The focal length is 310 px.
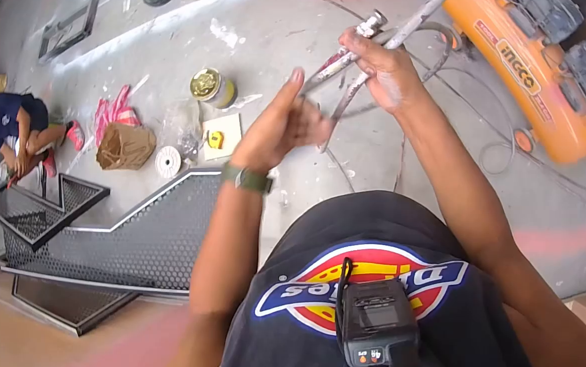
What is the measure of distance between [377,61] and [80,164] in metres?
2.103

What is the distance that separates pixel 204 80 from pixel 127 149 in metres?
0.532

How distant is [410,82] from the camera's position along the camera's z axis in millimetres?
342

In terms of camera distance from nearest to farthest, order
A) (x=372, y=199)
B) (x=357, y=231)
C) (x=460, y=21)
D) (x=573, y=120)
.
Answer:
(x=357, y=231), (x=372, y=199), (x=573, y=120), (x=460, y=21)

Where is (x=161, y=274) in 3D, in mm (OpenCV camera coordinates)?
(-719, 483, 1514)

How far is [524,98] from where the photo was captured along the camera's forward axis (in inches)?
39.39

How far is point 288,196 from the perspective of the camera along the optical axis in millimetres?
1516

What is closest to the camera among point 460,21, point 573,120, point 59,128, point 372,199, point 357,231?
point 357,231

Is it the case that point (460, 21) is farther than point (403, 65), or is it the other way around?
point (460, 21)

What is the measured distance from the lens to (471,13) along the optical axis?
40.92 inches

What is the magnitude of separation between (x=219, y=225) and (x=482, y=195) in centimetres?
34.7

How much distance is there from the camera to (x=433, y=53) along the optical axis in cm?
139.4

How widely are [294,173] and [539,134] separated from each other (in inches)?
48.10

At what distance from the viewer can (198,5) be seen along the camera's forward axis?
1613 millimetres

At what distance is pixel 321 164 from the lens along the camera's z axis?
4.868 feet

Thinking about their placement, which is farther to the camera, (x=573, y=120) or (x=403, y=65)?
(x=573, y=120)

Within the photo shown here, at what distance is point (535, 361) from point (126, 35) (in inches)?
91.82

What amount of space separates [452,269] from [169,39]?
6.259 feet

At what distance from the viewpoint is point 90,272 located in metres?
1.439

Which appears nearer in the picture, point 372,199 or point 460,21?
point 372,199

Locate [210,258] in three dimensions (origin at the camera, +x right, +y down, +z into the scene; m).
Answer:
(-0.108, 0.096, 0.383)

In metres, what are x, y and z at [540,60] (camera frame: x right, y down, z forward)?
(0.963, -0.509, 0.845)

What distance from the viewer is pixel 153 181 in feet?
5.217
